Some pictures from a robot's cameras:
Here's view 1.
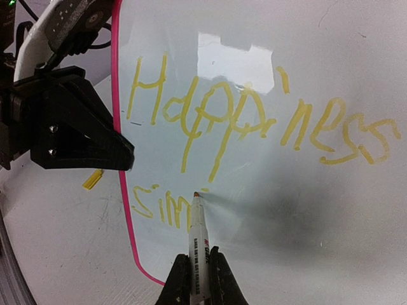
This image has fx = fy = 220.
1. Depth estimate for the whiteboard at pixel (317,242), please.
I'd say 0.123 metres.
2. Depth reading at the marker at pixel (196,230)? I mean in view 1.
About 0.107 metres from the camera.
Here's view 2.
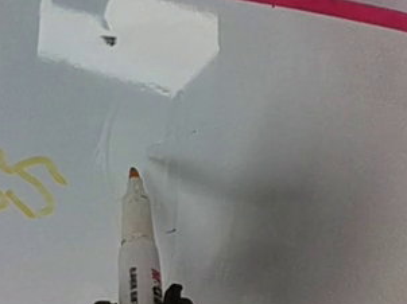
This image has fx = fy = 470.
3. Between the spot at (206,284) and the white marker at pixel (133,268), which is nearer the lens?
Pretty sure it's the white marker at pixel (133,268).
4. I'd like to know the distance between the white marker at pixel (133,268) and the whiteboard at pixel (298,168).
That's roughly 0.069 metres.
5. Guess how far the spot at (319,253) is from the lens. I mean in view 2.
Estimated at 0.159 metres.
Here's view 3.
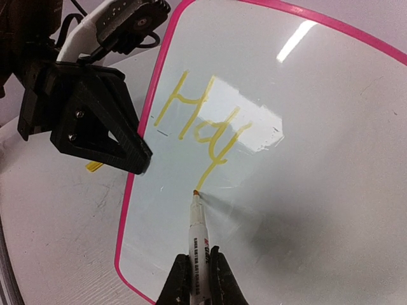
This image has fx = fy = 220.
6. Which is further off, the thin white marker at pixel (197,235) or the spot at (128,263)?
The spot at (128,263) is the more distant one.
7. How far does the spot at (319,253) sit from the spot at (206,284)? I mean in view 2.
Roughly 0.042 metres in a straight line.
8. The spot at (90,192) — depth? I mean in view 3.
Roughly 0.306 metres from the viewpoint.
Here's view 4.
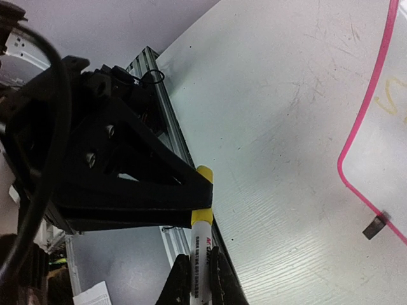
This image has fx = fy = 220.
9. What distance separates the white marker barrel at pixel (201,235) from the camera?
Roughly 0.100 metres.
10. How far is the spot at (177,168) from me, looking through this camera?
Around 0.115 metres.
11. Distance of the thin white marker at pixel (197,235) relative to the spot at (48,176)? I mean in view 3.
0.344 metres or so.
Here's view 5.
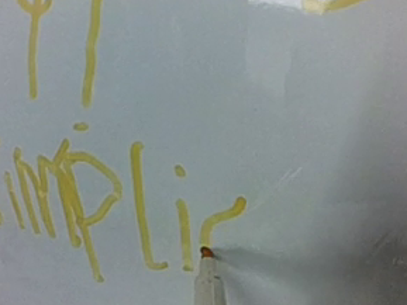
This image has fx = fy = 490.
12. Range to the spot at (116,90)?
Depth: 0.131 metres.
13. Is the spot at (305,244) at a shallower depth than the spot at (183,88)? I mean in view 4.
yes
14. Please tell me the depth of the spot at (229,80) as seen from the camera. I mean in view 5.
That's 0.119 metres.
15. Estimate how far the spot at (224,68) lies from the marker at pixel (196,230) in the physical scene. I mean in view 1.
Estimated: 0.086 metres.
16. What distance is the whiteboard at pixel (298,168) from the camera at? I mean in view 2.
About 0.150 metres from the camera.
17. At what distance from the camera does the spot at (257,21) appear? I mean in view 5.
I'd say 0.111 metres.
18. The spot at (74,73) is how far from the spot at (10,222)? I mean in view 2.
Roughly 0.064 metres.
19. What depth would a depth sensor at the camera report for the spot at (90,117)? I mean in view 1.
Roughly 0.138 metres.
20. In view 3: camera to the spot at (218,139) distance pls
0.129 metres.
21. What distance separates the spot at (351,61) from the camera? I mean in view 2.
0.138 metres or so.
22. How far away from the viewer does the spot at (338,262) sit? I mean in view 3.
Looks like 0.108 metres.
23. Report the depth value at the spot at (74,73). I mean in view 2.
The camera is 0.147 metres from the spot at (74,73).
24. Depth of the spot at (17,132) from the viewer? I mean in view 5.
Roughly 0.149 metres.
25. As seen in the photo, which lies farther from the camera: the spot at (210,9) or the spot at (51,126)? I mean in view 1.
The spot at (51,126).
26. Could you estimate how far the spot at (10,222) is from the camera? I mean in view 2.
Roughly 0.165 metres from the viewpoint.
